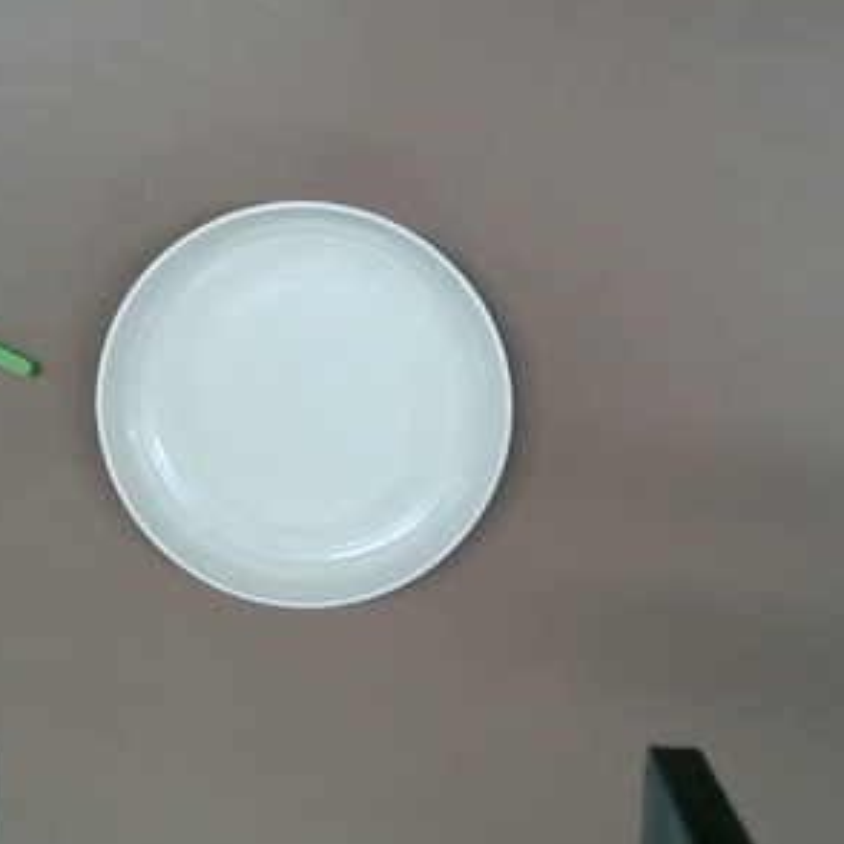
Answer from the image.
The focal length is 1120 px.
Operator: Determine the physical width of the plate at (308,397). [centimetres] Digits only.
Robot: 20
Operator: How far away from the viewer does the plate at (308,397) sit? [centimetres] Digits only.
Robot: 55
